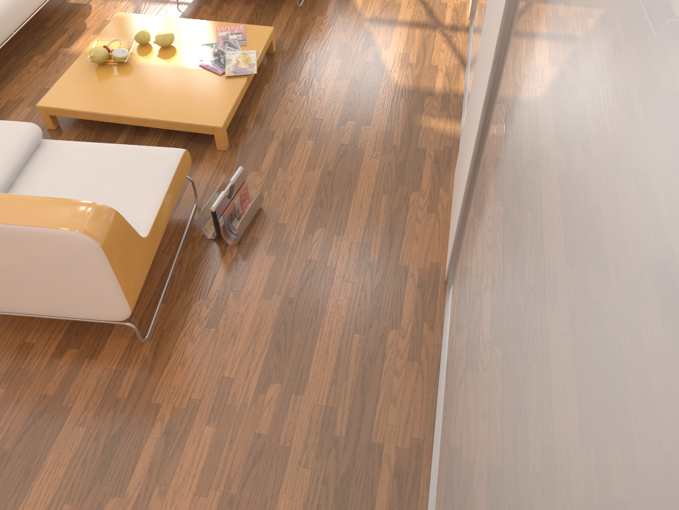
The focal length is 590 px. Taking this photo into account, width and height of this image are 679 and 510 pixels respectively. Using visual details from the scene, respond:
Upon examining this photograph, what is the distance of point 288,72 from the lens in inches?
138

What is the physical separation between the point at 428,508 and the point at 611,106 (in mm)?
1575

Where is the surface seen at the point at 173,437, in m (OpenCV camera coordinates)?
(-0.57, 0.62, 2.02)

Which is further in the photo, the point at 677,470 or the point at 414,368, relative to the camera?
the point at 414,368

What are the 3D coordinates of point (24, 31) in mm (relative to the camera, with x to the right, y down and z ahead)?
(-2040, -1446, 3812)

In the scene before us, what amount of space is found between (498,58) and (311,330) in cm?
121

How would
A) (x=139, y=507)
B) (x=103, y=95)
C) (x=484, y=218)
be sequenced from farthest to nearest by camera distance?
(x=103, y=95), (x=139, y=507), (x=484, y=218)

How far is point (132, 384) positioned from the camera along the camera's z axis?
7.06 feet

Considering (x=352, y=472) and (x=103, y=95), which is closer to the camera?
(x=352, y=472)

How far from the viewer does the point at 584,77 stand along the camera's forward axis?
686 millimetres

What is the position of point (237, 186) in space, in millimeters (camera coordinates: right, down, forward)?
(-452, -300, 2592)

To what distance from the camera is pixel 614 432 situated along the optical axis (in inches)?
17.4

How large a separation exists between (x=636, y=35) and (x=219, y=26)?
340cm

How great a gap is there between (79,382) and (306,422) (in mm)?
852

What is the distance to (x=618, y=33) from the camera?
58 centimetres

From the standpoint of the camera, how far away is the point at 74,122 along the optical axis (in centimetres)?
318

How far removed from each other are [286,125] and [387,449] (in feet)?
6.05

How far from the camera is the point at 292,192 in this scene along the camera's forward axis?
282 centimetres

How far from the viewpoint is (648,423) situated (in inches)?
15.2

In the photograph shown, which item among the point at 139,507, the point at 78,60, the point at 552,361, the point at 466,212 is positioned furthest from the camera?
the point at 78,60

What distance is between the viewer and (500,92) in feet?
5.10

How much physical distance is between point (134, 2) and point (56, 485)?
3326mm

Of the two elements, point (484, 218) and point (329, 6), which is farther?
point (329, 6)
